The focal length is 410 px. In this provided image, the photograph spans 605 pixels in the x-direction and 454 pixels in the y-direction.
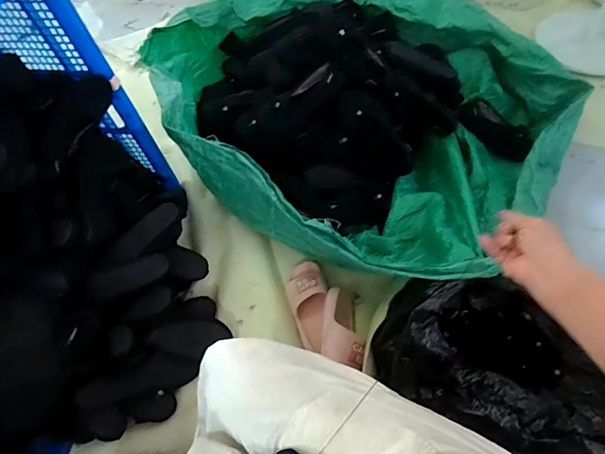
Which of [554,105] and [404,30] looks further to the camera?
[404,30]

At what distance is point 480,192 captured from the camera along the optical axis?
108.8 centimetres

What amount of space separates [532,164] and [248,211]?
0.756m

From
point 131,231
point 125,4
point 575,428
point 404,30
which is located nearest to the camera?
point 575,428

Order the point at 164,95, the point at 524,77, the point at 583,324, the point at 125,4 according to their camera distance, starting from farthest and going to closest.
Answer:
the point at 125,4, the point at 524,77, the point at 164,95, the point at 583,324

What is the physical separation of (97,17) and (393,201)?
1578 mm

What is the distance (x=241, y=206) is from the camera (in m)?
1.044

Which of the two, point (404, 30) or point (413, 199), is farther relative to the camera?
point (404, 30)

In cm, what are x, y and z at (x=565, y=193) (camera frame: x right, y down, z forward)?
(85.0, -10.7, 127.5)

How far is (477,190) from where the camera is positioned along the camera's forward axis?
1097 mm

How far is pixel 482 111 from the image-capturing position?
48.80 inches

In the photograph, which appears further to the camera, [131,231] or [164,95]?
[164,95]

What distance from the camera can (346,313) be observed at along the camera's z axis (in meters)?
0.961

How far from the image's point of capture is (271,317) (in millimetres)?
1025

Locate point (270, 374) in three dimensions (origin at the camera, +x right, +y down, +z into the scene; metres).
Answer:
(-0.039, 0.185, 0.507)

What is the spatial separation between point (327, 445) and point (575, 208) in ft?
4.010

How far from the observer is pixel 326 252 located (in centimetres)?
86.0

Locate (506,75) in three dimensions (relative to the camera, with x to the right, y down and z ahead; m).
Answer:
(0.654, -0.484, 1.285)

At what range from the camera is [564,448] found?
25.65 inches

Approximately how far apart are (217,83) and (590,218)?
1320 mm

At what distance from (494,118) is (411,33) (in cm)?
43.4

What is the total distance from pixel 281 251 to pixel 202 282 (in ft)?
0.730

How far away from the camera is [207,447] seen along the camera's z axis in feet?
1.711
